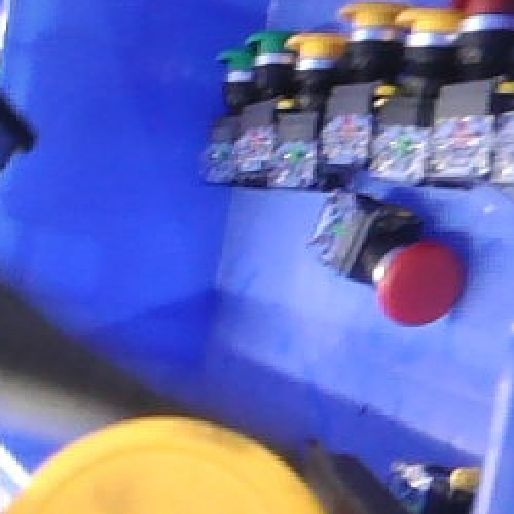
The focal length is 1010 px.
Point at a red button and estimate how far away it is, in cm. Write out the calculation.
Location: (420, 276)
Edge pixels: (379, 296), (463, 270)
Size in the image = √((463 - 379)² + (296 - 270)²) = 88 px
Real size ≈ 3.6 cm
Distance = focal length · real size / size in the image = 1010 · 3.6 / 88 = 41.3 cm
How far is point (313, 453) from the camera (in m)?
0.11
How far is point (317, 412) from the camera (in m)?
0.50
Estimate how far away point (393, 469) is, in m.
0.41
